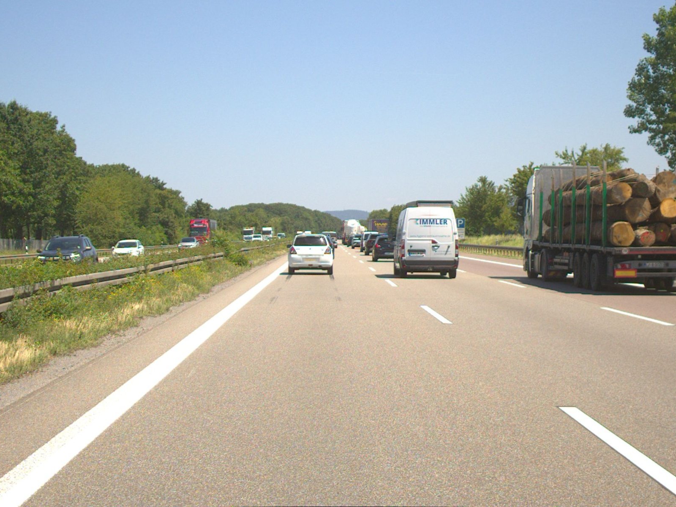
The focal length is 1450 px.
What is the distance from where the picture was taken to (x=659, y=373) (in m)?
16.0

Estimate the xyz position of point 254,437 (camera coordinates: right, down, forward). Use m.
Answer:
(-0.62, 1.36, 10.77)

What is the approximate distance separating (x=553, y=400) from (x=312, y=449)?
376 centimetres

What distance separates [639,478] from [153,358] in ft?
30.8

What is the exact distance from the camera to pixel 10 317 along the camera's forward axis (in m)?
19.2

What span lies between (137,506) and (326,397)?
18.1 ft

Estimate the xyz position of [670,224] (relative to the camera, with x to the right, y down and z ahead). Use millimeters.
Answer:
(8654, -738, 37702)

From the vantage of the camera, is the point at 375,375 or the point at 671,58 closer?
the point at 375,375

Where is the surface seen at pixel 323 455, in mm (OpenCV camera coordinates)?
(-102, 1381, 9953)

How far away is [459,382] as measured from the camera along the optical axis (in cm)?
1488

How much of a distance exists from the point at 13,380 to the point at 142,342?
17.1ft

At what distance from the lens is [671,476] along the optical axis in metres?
9.20

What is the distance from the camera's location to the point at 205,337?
21.0m

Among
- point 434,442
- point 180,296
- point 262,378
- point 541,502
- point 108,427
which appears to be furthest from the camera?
point 180,296

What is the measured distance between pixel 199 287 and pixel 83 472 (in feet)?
91.4

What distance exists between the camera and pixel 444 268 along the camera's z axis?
4890 centimetres

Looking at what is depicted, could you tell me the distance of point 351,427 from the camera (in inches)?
448

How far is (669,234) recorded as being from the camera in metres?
36.2

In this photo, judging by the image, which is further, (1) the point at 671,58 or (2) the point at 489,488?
(1) the point at 671,58

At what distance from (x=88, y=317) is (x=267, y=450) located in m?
13.0

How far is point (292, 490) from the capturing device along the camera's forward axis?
857 centimetres

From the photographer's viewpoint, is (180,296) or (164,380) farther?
(180,296)

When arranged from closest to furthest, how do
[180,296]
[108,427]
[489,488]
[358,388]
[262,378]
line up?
[489,488] → [108,427] → [358,388] → [262,378] → [180,296]
